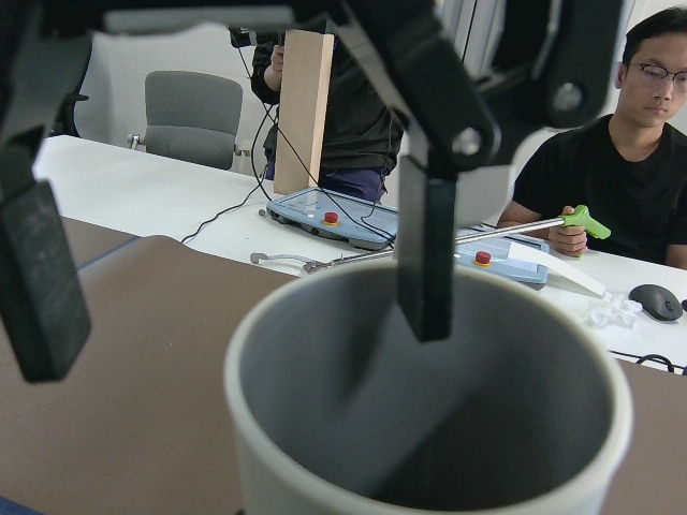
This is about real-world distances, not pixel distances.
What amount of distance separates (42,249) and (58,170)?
129.9 centimetres

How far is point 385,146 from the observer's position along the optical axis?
1590 mm

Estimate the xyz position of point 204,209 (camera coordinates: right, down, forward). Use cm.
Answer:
(-31.9, -10.5, 112.8)

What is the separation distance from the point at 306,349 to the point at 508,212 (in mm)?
1404

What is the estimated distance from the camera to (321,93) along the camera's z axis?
1204mm

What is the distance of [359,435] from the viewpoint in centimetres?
14.9

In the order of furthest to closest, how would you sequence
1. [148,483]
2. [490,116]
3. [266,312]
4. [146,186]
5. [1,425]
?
[146,186], [1,425], [148,483], [266,312], [490,116]

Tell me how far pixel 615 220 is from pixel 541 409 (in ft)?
4.440

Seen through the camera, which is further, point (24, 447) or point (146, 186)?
point (146, 186)

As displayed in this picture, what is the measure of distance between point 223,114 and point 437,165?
242.8 cm

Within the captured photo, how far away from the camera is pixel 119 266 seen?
0.629 m

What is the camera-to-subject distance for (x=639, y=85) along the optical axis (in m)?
1.182

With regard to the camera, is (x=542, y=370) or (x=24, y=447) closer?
(x=542, y=370)

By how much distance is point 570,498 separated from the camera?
83 mm

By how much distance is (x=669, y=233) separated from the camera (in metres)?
1.271

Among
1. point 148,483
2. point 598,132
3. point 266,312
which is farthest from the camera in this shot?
point 598,132

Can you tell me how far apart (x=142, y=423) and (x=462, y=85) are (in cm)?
39.8

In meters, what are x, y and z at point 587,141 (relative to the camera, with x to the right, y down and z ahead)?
(0.649, -0.307, 1.327)

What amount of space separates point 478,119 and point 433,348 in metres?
0.071

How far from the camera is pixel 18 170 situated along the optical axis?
100 millimetres

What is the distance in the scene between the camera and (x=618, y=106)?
1.274m

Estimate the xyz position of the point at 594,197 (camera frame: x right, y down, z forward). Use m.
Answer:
(0.657, -0.153, 1.309)

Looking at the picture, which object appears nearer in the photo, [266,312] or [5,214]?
[5,214]
